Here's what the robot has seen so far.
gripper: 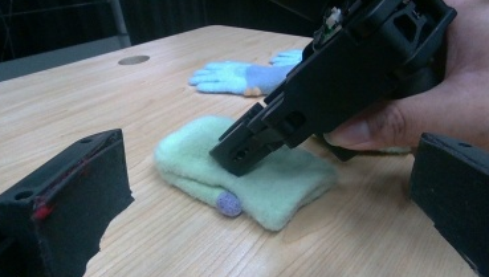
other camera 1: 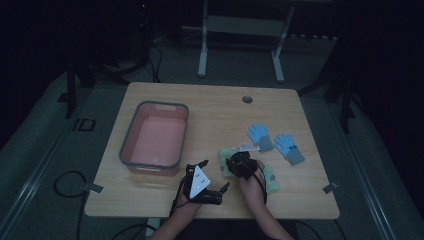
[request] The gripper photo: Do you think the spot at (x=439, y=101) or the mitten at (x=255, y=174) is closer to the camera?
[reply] the spot at (x=439, y=101)
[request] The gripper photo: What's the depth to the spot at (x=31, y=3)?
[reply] approx. 1345 millimetres
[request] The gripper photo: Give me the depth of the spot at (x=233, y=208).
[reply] approx. 166 millimetres
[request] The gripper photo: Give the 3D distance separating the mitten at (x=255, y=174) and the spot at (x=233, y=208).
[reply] approx. 25 millimetres
